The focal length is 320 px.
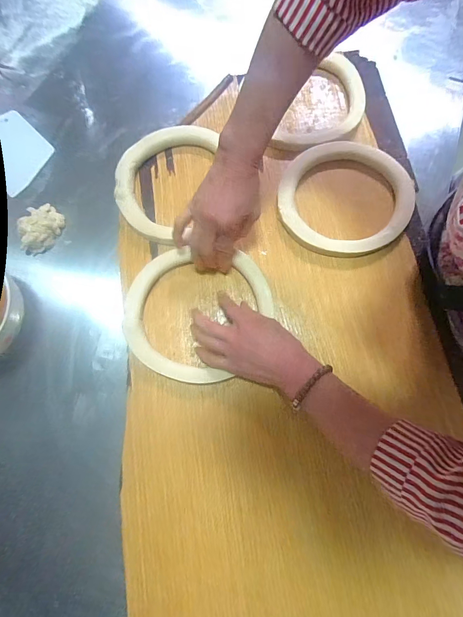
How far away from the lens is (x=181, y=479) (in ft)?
1.307

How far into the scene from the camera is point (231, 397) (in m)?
0.414

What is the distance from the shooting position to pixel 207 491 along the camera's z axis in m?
0.398

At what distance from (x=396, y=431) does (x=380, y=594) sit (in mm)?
228

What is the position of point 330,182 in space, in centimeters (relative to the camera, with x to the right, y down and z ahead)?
(15.2, -19.3, 49.2)

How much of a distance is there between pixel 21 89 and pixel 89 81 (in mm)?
114

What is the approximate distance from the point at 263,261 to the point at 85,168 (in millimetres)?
325

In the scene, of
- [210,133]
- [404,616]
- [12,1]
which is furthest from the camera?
[12,1]

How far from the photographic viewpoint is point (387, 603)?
1.189 feet

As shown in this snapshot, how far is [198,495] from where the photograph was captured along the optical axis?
15.61 inches

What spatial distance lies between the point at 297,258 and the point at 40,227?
370mm

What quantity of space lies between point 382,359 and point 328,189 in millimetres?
265

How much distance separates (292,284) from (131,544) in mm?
376

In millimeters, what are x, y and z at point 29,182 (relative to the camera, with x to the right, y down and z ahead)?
(-315, -196, 501)

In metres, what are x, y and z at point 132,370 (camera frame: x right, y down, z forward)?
(-0.133, 0.084, 0.431)

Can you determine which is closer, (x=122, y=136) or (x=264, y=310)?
(x=264, y=310)

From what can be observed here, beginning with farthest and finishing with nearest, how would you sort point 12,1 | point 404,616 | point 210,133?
point 12,1 → point 210,133 → point 404,616

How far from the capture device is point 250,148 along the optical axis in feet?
1.181

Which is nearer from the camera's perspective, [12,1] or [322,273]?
[322,273]

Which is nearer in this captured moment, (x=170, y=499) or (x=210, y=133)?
(x=170, y=499)

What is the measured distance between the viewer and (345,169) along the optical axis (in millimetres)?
493

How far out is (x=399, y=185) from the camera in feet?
1.567

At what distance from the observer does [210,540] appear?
385 mm
